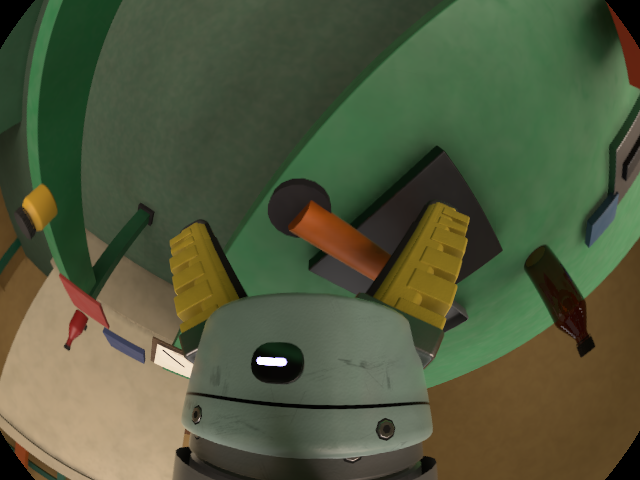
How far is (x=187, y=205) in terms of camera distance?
119.3 centimetres

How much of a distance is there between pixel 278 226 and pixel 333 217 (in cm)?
3.3

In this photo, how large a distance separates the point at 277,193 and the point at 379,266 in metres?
0.08

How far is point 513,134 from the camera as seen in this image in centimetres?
15.1

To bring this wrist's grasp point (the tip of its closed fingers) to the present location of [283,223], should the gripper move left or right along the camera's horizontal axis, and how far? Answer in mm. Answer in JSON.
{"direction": "left", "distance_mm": 18}

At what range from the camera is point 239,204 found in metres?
1.20

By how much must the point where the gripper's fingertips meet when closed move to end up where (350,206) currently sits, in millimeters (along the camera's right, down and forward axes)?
(33, -28, 99)

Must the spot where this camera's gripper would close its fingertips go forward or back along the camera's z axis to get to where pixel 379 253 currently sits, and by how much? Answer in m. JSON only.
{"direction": "forward", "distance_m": 0.021}

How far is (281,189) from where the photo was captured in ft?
0.37

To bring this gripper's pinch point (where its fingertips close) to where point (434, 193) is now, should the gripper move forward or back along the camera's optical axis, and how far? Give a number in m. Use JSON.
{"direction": "forward", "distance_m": 0.059}

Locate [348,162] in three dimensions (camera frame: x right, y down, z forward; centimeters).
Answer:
(2.5, -6.7, 18.7)

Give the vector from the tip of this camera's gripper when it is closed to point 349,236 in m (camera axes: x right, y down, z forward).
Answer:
(0.020, 0.003, 0.009)

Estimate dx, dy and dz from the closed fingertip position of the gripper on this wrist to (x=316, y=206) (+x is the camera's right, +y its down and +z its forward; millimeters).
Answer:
(1, -13, 1)

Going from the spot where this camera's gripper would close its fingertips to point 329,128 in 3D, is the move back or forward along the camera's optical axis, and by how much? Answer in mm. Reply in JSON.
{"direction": "forward", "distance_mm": 49}

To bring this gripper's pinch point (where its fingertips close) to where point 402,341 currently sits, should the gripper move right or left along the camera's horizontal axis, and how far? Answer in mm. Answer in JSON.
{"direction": "right", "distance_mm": 21}

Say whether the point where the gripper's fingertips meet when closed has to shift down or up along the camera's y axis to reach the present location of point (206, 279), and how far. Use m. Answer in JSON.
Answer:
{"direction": "down", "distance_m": 0.020}

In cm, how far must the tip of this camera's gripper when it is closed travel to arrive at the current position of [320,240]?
0.8

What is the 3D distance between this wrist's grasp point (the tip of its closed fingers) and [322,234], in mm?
5

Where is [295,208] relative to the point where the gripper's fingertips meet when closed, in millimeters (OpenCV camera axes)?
(-11, -12, 4)

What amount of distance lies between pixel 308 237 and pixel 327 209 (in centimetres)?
1.9
